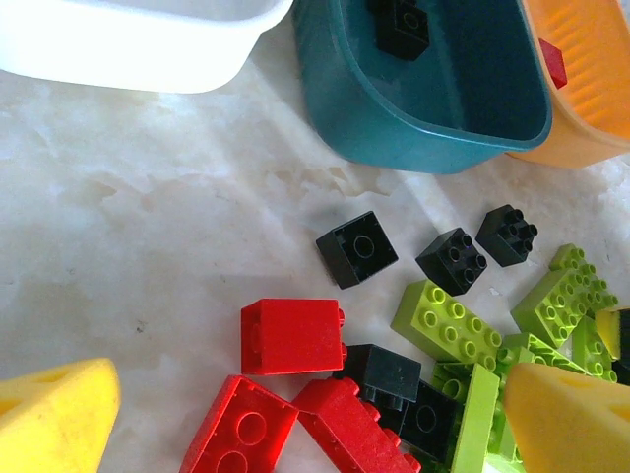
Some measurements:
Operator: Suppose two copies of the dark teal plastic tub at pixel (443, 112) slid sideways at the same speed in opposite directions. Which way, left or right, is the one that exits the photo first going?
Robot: right
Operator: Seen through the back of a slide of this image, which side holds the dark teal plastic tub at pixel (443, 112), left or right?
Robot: left
